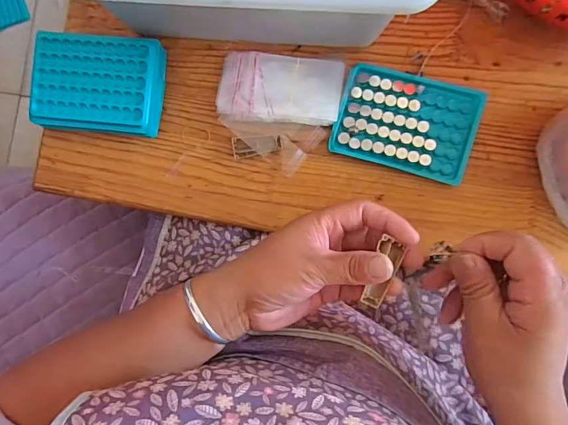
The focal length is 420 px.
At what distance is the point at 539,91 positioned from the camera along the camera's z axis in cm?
44.2

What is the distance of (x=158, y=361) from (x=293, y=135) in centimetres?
25.2

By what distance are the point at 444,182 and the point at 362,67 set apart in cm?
14.1

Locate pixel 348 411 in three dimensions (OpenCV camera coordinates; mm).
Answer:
(36, 112, 233)

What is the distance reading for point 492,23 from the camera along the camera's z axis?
44.6 centimetres

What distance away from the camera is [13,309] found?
0.510 m

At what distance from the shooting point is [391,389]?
0.324 meters

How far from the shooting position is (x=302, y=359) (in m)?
0.330

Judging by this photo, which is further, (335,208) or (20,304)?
(20,304)

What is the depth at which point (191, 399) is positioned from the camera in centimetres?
22.1

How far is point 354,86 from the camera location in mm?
438

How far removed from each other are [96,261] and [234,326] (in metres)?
0.296

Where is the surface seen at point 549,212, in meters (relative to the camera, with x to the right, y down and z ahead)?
(0.250, 0.001, 0.423)

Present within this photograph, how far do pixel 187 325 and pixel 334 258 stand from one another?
123 millimetres

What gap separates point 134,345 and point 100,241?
0.879 ft

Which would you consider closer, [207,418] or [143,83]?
[207,418]

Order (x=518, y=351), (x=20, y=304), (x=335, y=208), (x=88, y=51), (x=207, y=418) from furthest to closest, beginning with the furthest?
(x=20, y=304) > (x=88, y=51) > (x=335, y=208) > (x=518, y=351) > (x=207, y=418)

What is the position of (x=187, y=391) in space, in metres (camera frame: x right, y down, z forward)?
(-0.054, 0.100, 0.227)

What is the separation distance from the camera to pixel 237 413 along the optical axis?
0.711 ft

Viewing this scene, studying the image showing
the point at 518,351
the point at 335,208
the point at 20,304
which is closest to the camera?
the point at 518,351

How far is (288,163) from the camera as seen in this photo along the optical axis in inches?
17.23

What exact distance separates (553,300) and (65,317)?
50.1cm

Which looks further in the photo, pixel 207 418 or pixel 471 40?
pixel 471 40
